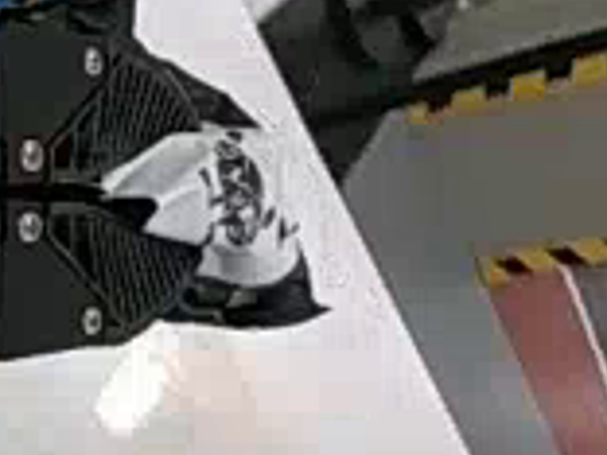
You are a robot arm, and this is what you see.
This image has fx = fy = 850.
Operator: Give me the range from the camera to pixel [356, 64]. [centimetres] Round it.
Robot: 233 centimetres.
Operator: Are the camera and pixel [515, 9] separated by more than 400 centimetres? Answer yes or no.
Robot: No.
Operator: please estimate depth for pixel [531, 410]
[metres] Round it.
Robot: Maybe 2.96 metres.
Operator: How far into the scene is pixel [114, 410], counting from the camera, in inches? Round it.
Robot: The depth is 15 inches.
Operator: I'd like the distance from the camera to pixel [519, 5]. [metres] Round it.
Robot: The depth is 2.80 metres.
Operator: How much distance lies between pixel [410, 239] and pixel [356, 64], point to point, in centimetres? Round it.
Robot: Around 52 centimetres.
